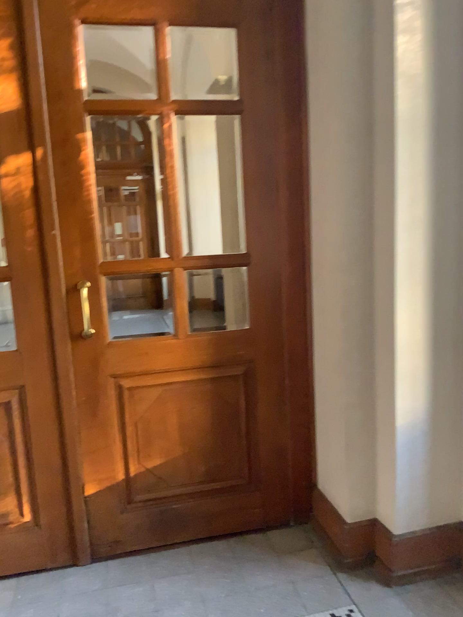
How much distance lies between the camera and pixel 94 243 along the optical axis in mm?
2299

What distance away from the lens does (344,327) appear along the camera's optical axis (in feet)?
7.24

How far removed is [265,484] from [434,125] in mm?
1873

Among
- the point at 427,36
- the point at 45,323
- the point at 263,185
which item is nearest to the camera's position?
the point at 427,36

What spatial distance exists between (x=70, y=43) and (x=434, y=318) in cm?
191

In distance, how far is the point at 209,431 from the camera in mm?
2555

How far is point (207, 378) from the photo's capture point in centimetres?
251

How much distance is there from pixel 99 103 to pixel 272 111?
0.79m

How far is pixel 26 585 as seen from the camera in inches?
91.1

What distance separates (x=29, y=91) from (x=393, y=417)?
205 cm

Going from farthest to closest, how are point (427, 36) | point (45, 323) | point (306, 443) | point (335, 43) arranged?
point (306, 443)
point (45, 323)
point (335, 43)
point (427, 36)

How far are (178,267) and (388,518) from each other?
1452 mm

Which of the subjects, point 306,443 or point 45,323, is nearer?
point 45,323

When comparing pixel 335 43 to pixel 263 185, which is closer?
pixel 335 43

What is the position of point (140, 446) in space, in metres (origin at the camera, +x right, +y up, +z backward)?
(-0.44, -0.70, -2.48)

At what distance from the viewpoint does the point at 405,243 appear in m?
2.05

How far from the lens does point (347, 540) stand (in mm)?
2379

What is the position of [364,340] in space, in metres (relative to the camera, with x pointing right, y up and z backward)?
(0.58, -0.17, -2.22)

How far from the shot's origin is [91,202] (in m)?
2.27

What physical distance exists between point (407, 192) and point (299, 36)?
0.92 metres

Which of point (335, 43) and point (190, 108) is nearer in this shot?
point (335, 43)

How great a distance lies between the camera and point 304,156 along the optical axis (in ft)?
7.99

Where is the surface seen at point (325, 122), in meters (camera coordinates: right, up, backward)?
(0.41, 0.78, -2.22)
